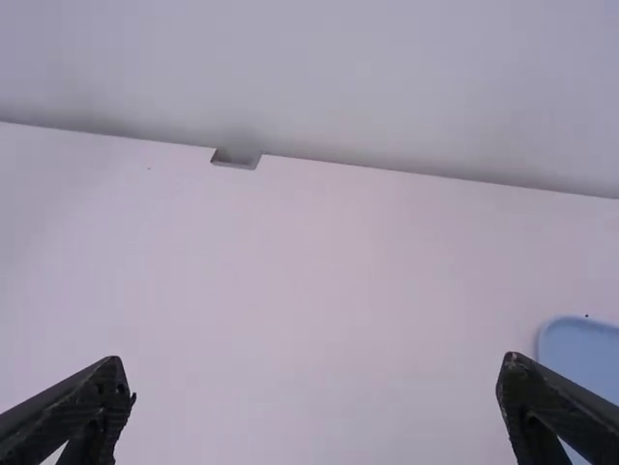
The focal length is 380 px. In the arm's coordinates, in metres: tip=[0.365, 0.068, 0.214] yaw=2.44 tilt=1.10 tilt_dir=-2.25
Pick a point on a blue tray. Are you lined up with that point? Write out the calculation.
Blue tray: at (578, 348)
Going straight down, the gripper lands: below the picture
Gap right in the picture ~ 0.231 m
Gap up in the picture ~ 0.094 m
Picture right, in the arm's axes = (cos(yaw), sin(yaw)) = (cos(2.44), sin(2.44)) = (-0.764, 0.645)
Picture up, in the arm's axes = (-sin(yaw), cos(yaw)) = (-0.645, -0.764)
Move = gap right * picture right + gap up * picture up = 0.231 * (-0.764, 0.645) + 0.094 * (-0.645, -0.764) = (-0.237, 0.077) m
Target = tip + move = (0.365, 0.068) + (-0.237, 0.077) = (0.128, 0.145) m
Distance to move = sqrt((-0.237)**2 + 0.077**2) = 0.249 m
Lined up (within 0.02 m)? 0.249 >= 0.02, so no
